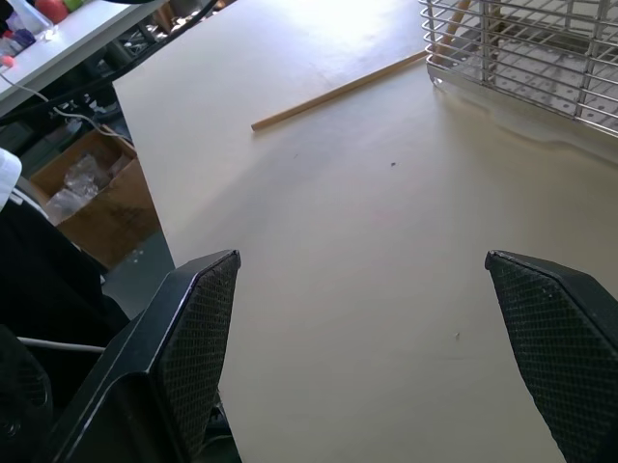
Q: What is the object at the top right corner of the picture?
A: It is a metal wire basket or rack.
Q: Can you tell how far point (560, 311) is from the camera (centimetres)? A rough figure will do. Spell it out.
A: seven centimetres
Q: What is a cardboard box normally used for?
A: It is normally used for storing or carrying things.
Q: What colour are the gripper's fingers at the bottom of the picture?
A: The gripper's fingers are black.
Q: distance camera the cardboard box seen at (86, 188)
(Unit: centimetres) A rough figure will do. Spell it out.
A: one hundred twenty-two centimetres
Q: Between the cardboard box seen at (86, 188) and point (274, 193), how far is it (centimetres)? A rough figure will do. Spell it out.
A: one hundred twelve centimetres
